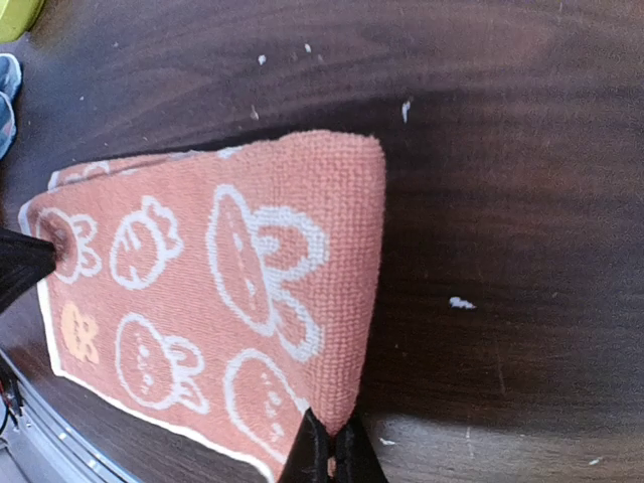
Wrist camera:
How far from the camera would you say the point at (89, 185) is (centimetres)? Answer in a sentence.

The depth of the point at (89, 185) is 16.0 cm.

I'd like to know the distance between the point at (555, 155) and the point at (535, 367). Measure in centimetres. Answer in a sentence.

The distance of the point at (555, 155) from the point at (535, 367) is about 7.0 cm.

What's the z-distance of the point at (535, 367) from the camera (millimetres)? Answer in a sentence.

In camera coordinates, the point at (535, 367) has a depth of 95 mm.

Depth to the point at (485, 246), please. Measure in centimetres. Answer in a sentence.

From where the picture was taken, the point at (485, 246) is about 10.0 cm away.

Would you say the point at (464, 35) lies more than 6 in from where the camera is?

no

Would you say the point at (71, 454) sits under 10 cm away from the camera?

no

